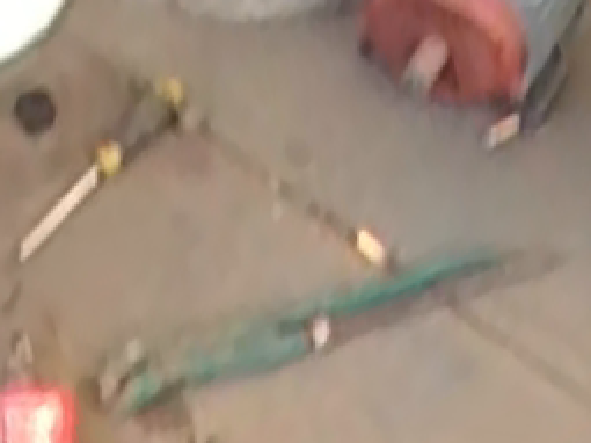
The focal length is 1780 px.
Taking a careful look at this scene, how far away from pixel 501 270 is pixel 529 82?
0.682ft

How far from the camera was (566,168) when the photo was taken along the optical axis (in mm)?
1666

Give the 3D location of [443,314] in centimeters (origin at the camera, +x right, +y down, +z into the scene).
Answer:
(12.6, 7.9, 151.4)

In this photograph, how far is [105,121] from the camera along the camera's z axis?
164.3 centimetres

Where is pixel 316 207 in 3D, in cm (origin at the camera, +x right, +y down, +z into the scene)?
(1.9, -1.2, 158.9)

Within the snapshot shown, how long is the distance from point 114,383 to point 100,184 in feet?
0.705

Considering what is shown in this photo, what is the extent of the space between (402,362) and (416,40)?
0.310 m

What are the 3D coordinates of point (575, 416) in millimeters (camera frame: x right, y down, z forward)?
(231, 161, 1459)

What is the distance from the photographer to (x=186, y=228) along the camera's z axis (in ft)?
5.276

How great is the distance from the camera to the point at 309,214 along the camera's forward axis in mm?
1589

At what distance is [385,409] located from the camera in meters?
1.481

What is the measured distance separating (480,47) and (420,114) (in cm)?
8.5

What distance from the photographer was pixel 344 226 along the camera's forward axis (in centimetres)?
158.4

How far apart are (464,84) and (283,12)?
8.96 inches

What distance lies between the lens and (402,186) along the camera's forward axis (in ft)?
5.453

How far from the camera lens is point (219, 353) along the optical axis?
1.498m

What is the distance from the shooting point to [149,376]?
4.884 feet
